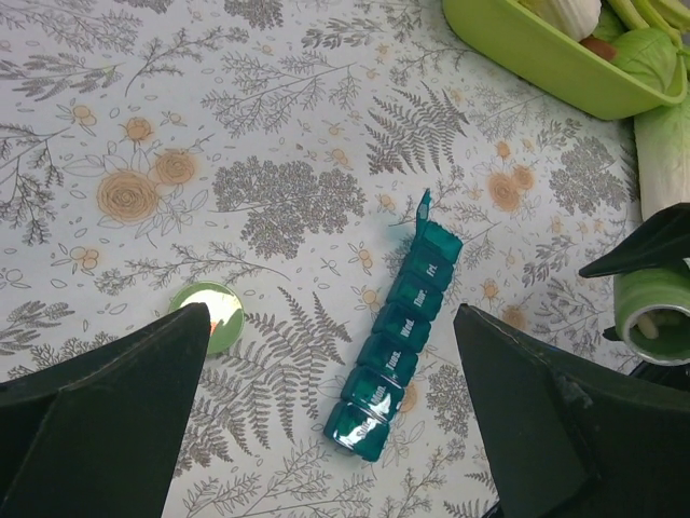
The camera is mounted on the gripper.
Operator: what depth is pixel [278, 275] at
(in cm)
Robot: 32.5 cm
Operator: How far is pixel [65, 150] from where the picture was taken in cm?
Robot: 28.9 cm
Operator: From where this photo was taken, how far away is pixel [352, 355] in cm?
Robot: 33.0 cm
Operator: What is the depth value of pixel [219, 258] in cm?
Robot: 31.1 cm
Operator: Need depth of pixel [339, 130] from the camera. (in cm)
Robot: 39.0 cm
Operator: Judging by depth only, is pixel [30, 475] nearer to the viewer than pixel [270, 23]?
Robot: yes
